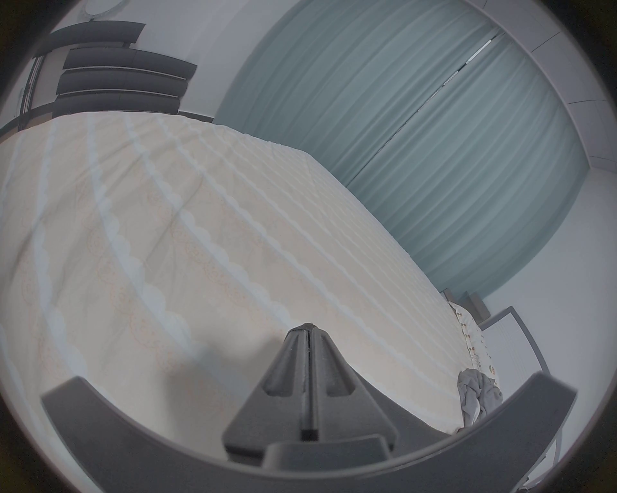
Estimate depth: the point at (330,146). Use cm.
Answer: Close to 127 cm.
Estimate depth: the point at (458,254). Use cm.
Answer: Close to 115 cm.
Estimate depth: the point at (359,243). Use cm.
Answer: Close to 44 cm.
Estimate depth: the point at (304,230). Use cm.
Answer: Close to 30 cm.
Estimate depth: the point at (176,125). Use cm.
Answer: Close to 25 cm.
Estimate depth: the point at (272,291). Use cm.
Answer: Close to 17 cm.
